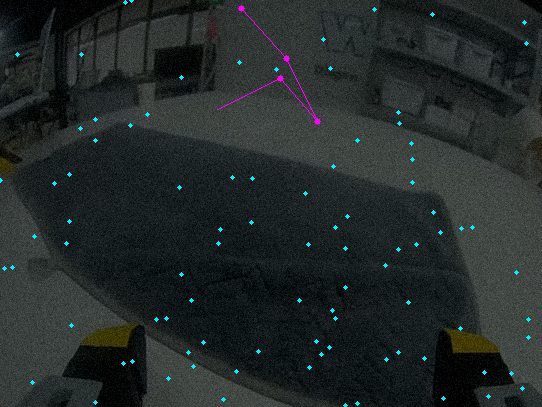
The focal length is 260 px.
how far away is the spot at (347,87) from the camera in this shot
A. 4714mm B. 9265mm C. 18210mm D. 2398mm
D.
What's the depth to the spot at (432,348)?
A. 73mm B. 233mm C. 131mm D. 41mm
C.
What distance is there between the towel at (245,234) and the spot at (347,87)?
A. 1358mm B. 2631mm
B.
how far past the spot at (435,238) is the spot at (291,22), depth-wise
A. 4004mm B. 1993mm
B.
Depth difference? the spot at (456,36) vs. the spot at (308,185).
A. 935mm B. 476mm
A.
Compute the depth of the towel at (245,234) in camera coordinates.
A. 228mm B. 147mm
A.
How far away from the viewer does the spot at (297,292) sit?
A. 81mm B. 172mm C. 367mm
B.
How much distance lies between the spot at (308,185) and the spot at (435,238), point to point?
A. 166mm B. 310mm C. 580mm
A.
